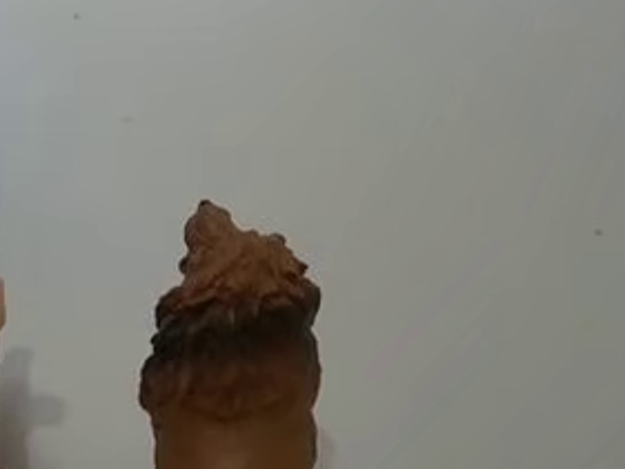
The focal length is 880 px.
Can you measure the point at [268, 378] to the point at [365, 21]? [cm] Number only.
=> 20.1
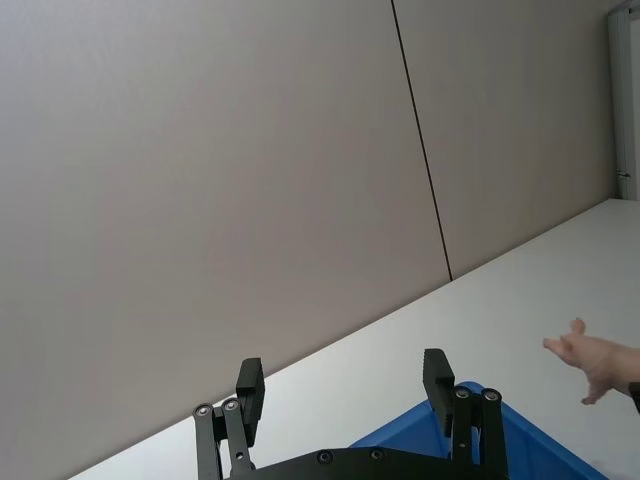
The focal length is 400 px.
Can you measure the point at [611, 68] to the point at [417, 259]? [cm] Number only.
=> 50.7
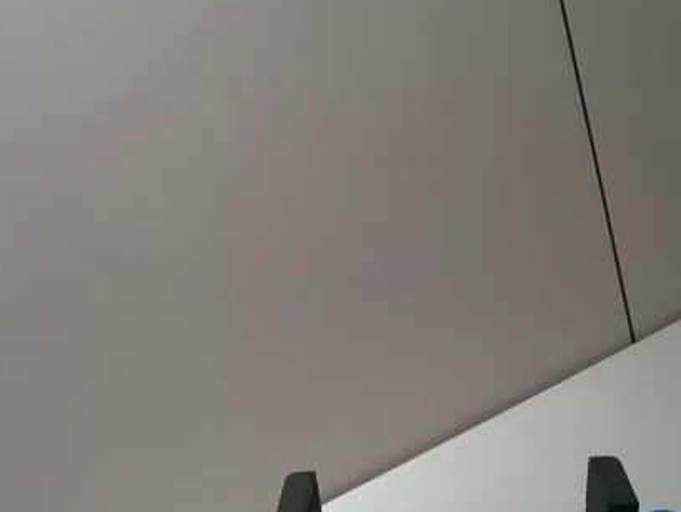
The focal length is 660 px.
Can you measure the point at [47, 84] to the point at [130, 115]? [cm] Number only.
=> 5.5
